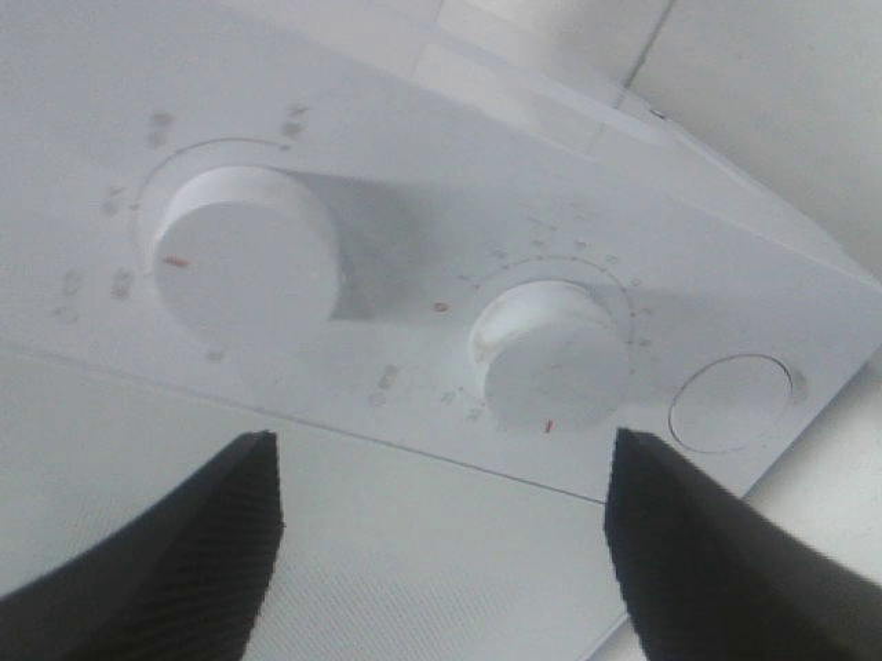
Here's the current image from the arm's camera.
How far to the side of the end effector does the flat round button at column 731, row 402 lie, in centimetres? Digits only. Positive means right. 8.0
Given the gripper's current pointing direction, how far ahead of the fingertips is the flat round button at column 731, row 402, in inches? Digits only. 2.5
